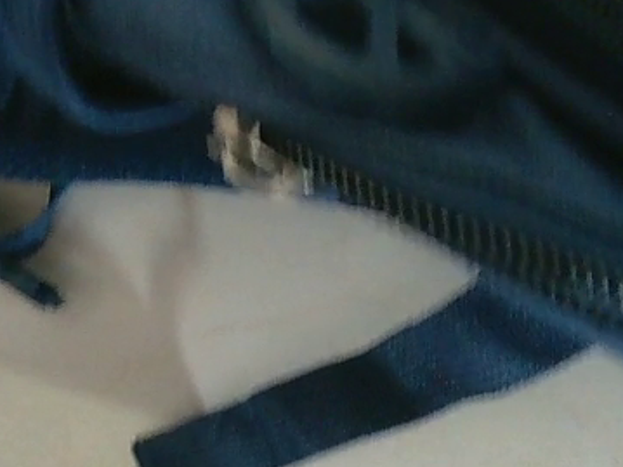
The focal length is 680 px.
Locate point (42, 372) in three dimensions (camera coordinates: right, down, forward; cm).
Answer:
(-9.7, 5.0, 23.7)

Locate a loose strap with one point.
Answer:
[368,389]

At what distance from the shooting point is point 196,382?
0.223m

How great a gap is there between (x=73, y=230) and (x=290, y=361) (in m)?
0.092

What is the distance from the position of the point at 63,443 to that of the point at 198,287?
0.248ft

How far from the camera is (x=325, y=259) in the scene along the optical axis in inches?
8.52

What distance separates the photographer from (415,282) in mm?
209

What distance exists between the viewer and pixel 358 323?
0.212m

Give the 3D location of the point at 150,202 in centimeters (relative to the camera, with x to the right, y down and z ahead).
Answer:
(-5.6, -1.0, 23.4)

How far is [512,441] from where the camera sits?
0.196 m

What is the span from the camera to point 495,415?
198 millimetres

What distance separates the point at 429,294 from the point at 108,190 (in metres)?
0.116

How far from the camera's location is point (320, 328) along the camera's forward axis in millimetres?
214

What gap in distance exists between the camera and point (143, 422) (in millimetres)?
225

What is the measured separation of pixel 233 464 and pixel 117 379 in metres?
0.053
